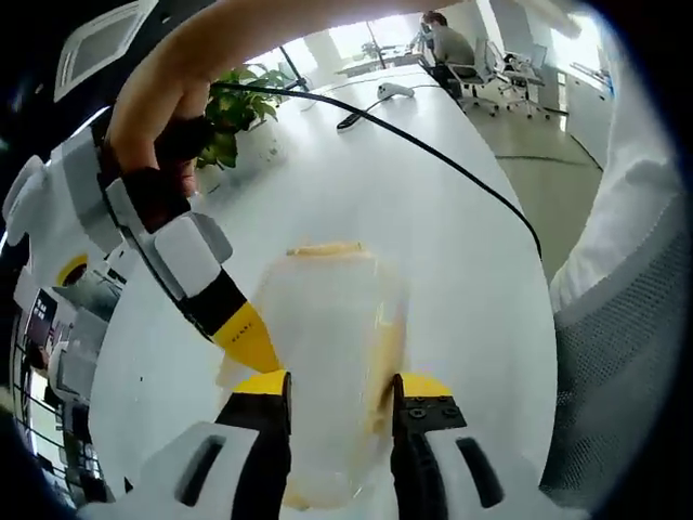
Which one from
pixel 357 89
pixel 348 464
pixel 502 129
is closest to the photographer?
pixel 348 464

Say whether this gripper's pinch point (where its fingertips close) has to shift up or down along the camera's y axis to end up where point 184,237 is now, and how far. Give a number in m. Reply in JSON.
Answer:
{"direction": "up", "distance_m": 0.062}

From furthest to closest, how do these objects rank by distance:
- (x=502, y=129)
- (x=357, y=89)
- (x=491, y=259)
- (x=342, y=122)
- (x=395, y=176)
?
(x=502, y=129), (x=357, y=89), (x=342, y=122), (x=395, y=176), (x=491, y=259)

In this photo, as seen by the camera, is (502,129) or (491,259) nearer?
(491,259)

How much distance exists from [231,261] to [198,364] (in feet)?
0.567

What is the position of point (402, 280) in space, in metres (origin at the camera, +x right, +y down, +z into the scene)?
(0.055, 0.012, 0.213)

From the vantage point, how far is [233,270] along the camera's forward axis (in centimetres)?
32.8

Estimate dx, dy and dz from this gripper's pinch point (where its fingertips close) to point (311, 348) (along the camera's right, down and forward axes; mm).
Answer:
(-28, 26, 82)

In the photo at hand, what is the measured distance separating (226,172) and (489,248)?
2.142 feet

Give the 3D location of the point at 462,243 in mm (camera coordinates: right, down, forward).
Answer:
(121, -25, 210)

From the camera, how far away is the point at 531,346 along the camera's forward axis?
13.0cm

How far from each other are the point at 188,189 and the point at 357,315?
0.174 m

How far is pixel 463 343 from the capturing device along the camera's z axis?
0.518 ft

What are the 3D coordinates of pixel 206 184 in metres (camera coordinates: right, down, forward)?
(-0.441, -0.266, 0.606)

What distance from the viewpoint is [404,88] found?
0.514m

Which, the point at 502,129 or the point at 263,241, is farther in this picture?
the point at 502,129

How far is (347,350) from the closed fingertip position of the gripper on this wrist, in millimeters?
72

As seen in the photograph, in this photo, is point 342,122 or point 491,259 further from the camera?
point 342,122

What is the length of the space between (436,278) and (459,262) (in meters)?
0.029

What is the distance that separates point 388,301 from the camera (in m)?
0.205

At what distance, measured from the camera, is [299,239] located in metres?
0.306

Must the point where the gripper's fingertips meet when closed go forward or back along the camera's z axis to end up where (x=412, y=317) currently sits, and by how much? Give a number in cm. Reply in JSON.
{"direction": "forward", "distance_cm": 6.4}

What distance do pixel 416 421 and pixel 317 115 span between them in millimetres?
915

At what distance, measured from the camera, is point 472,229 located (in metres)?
0.214

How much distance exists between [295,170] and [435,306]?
40.6 cm

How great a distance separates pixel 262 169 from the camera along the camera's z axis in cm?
54.3

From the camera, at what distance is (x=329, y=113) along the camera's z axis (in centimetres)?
67.7
